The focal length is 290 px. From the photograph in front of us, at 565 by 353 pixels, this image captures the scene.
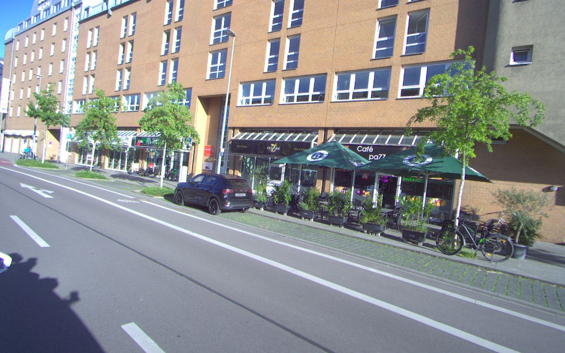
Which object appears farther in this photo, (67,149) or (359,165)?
(67,149)

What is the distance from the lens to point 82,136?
70.6 ft

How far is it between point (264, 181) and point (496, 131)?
928 centimetres

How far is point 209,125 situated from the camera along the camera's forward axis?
2533 cm

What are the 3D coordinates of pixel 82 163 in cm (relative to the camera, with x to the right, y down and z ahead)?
(-2560, -249, 3697)

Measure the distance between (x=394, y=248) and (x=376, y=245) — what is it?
1.77 ft

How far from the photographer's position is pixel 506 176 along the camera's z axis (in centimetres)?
1357

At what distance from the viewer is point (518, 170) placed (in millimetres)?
13339

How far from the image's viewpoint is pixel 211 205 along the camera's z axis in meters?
11.7

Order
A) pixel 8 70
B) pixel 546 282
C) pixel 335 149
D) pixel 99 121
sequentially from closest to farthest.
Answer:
pixel 546 282
pixel 335 149
pixel 99 121
pixel 8 70

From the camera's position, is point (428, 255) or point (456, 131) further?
point (456, 131)

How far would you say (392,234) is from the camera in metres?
10.5

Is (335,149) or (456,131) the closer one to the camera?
(456,131)

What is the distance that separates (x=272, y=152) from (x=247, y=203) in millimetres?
7829

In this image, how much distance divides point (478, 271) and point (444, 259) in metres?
0.87

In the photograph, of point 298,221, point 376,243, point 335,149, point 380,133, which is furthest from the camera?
point 380,133

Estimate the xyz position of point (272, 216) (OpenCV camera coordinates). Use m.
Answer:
(-0.46, 1.29, 12.13)

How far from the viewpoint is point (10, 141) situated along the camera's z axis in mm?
50249

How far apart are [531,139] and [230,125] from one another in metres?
18.0

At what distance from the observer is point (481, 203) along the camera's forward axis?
1403 cm

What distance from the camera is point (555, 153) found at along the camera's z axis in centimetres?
1268

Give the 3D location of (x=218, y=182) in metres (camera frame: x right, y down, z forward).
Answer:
(-2.60, -0.08, 11.53)

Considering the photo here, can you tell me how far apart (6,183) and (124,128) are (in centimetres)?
2017
